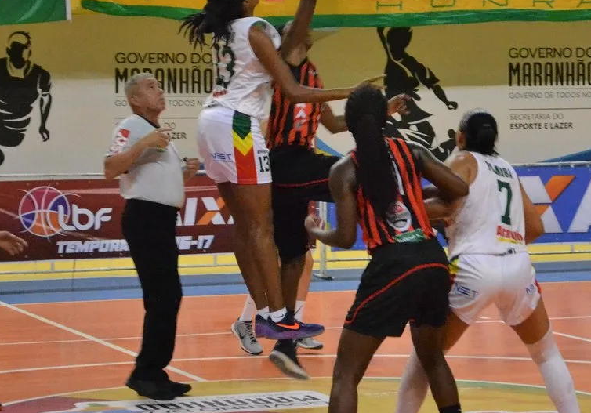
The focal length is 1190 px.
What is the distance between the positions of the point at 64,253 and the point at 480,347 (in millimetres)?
6267

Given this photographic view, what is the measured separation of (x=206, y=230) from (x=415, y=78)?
21.9 feet

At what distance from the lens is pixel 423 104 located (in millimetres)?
20163

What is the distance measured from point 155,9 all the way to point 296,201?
920 cm

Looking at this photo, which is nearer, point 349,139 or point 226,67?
point 226,67

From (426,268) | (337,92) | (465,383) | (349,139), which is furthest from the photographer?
(349,139)

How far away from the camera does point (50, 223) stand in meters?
14.4

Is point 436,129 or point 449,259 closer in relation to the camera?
point 449,259

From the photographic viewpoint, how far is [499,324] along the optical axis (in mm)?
11428

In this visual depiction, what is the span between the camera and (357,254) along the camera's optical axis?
1596cm

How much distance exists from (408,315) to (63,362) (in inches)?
192

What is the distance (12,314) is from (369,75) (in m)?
9.24

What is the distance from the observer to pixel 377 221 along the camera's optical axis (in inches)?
212

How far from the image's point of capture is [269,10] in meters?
17.1

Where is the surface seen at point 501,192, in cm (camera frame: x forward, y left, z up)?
(581, -101, 7)

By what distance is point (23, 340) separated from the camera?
10.8 m

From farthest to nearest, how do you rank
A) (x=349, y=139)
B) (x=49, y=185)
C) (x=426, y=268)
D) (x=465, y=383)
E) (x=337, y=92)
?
(x=349, y=139) → (x=49, y=185) → (x=465, y=383) → (x=337, y=92) → (x=426, y=268)

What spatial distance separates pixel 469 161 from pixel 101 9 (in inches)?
458

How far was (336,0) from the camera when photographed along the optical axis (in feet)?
57.1

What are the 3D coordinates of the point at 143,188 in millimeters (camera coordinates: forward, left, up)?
(7698, 983, 117)

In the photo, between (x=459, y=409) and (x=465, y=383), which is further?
(x=465, y=383)

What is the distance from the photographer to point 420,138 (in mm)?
19923

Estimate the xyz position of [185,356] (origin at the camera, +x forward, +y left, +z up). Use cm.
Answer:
(977, 90, -122)
